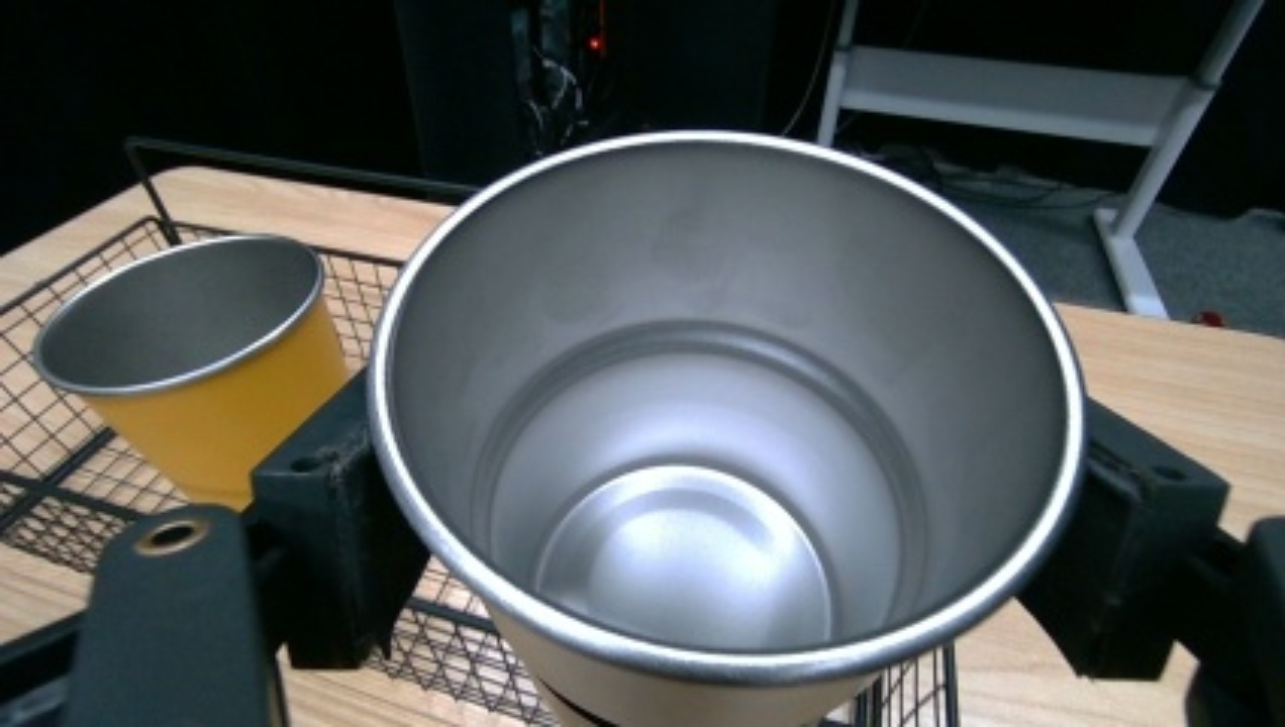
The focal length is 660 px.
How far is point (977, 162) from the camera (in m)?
1.919
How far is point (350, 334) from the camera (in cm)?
38.2
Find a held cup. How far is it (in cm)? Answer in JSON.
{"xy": [213, 377], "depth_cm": 18.9}
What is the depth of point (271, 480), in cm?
6.2
